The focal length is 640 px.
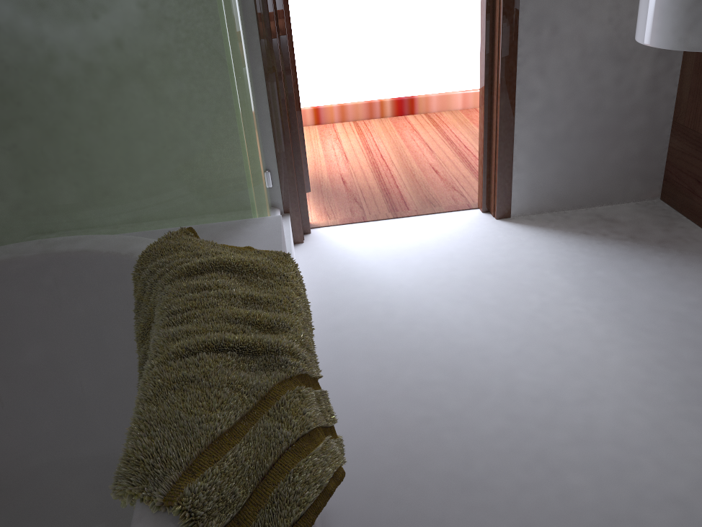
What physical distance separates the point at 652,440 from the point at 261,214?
3.39ft

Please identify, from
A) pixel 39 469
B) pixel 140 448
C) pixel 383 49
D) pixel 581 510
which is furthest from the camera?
pixel 383 49

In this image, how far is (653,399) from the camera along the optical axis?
5.02 ft

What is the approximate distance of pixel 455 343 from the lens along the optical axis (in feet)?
5.87

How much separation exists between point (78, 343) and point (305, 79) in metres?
2.62

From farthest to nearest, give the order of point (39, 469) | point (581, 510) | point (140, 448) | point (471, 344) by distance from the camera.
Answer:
point (471, 344) > point (39, 469) > point (581, 510) > point (140, 448)

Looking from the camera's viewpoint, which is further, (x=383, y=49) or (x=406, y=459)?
(x=383, y=49)

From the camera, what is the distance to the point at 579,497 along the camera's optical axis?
129cm

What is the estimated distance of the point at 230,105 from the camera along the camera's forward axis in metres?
1.43

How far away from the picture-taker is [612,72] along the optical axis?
7.41 feet

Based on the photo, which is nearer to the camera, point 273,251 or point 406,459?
point 273,251

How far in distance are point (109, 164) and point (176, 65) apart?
277mm

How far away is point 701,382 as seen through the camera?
1567 mm

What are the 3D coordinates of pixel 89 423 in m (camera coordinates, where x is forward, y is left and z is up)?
(1.43, 0.58, -0.36)

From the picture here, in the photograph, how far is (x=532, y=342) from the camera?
1.76 m

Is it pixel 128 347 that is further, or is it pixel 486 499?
pixel 128 347

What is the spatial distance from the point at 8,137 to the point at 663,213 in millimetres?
2177

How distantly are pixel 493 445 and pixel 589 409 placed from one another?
264 millimetres

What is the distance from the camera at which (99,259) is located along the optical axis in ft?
4.50

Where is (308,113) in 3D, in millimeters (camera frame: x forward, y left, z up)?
(3772, 253, 886)

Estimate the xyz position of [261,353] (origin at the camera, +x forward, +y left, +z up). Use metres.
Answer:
(0.98, 0.14, -0.14)

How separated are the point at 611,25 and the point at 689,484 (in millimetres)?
1552

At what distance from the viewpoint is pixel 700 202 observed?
7.41ft
